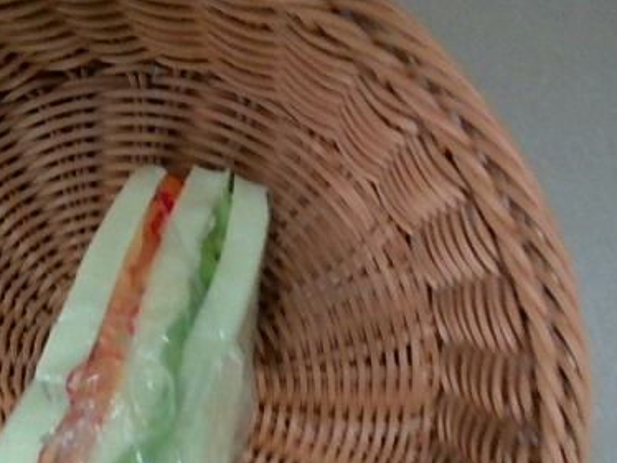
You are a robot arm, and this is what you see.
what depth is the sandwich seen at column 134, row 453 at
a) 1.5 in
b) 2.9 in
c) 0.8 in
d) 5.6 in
d) 5.6 in
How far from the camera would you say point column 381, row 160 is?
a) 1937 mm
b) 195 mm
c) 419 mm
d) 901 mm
b) 195 mm
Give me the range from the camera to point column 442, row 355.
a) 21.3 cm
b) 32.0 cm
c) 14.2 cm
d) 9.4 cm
a) 21.3 cm
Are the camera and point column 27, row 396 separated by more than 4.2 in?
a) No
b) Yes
b) Yes
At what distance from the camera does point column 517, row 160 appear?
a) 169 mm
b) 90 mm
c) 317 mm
a) 169 mm
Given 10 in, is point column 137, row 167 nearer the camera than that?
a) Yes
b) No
a) Yes
